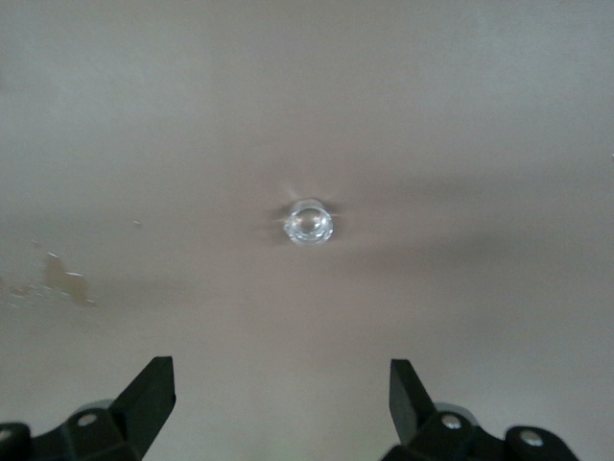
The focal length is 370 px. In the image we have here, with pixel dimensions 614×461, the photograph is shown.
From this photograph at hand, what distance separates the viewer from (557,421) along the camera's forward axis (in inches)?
22.49

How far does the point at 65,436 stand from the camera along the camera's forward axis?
0.325 ft

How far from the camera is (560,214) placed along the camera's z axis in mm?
473

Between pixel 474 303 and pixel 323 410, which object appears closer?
pixel 474 303

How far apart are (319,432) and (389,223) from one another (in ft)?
1.12

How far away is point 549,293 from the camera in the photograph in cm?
50.6

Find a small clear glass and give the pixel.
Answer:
[309,222]

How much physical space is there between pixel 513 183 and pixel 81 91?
1.710 feet

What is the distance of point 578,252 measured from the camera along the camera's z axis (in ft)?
1.61

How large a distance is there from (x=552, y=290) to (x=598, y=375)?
17.1cm

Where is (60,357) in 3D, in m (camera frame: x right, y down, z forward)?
(-0.343, 0.173, 0.507)

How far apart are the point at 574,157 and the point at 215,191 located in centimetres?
44.2

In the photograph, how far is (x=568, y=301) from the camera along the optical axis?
20.09 inches

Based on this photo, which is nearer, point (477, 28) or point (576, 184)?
point (477, 28)

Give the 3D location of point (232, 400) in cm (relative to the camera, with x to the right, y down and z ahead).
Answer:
(-11.2, 24.4, 53.8)

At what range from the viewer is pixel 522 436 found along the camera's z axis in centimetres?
9.8

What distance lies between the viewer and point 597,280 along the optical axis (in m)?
0.50

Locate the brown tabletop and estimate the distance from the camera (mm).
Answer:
[460, 115], 434 mm

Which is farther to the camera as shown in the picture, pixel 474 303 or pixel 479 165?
pixel 474 303
